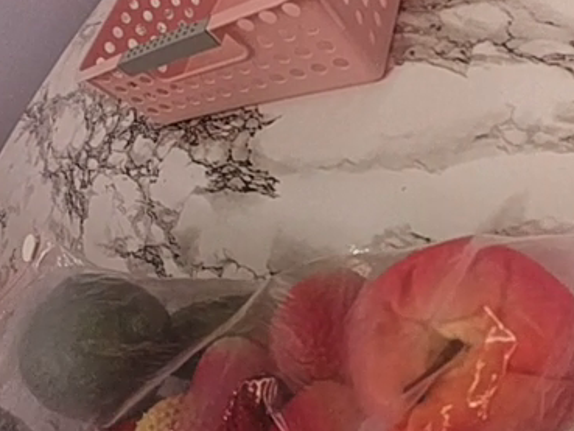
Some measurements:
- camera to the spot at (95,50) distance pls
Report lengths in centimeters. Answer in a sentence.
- The z-distance from the camera to the spot at (95,50) is 36.1 cm.
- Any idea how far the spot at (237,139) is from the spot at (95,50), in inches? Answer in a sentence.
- Measured in 3D, the distance from the spot at (237,139) to the spot at (95,50) is 5.1 in.
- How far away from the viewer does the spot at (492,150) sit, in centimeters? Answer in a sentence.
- The depth of the spot at (492,150) is 22.8 cm.
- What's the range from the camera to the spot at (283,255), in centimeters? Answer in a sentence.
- The camera is separated from the spot at (283,255) by 27.4 cm.
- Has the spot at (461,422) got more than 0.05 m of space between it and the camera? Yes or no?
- yes
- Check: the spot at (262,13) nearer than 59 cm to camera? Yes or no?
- yes
